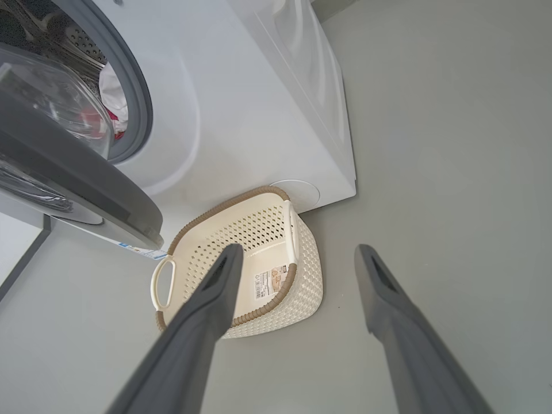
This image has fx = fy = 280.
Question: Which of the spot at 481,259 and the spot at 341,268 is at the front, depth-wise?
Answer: The spot at 481,259.

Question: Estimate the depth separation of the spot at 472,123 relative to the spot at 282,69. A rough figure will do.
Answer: 12 centimeters.

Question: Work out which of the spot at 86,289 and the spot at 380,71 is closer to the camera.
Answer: The spot at 380,71.

